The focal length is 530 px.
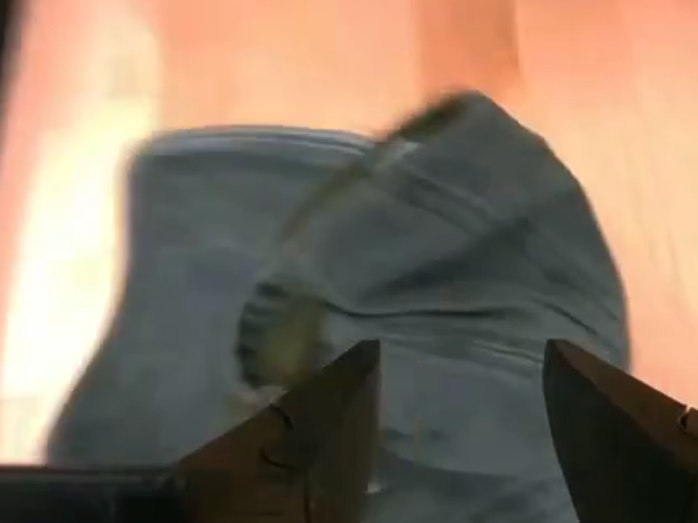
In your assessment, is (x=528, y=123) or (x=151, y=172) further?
(x=151, y=172)

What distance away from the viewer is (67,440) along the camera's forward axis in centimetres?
25.1

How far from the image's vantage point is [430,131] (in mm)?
238

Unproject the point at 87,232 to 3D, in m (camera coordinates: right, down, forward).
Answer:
(-0.130, -0.014, 0.284)

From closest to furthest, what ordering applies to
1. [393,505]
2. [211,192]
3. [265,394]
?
[393,505]
[265,394]
[211,192]

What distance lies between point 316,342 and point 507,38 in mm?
168

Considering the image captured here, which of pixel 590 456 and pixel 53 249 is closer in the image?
pixel 590 456

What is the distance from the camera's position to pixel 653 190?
0.204m

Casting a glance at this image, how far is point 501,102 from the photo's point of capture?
0.778 feet

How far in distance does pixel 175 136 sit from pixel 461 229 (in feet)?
0.522

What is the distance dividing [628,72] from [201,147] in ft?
0.674

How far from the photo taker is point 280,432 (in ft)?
0.219

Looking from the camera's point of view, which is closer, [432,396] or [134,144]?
[432,396]

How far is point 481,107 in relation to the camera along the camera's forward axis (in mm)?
236

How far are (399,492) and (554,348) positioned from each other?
0.123 m

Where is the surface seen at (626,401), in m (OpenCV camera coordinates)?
(0.040, 0.020, 0.072)

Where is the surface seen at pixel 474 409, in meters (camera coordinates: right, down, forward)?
(0.049, 0.057, 0.198)

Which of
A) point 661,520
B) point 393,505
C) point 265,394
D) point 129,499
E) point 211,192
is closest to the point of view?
point 129,499

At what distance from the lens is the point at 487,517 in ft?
0.606

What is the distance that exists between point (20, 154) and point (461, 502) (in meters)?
0.294

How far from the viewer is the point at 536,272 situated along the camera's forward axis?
0.206 metres

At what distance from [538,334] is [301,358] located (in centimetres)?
9.9

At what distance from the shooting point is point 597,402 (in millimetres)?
77
